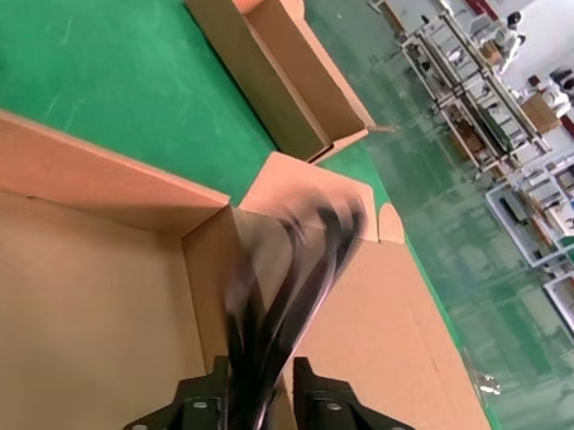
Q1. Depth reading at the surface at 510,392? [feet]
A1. Approx. 8.8 feet

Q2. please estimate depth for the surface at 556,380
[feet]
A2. Approx. 11.3 feet

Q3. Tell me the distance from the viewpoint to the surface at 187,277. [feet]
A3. Approx. 1.1 feet

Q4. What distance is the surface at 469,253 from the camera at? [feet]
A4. Approx. 11.6 feet

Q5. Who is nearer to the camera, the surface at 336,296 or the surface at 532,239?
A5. The surface at 336,296

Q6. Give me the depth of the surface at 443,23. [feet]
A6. Approx. 18.9 feet

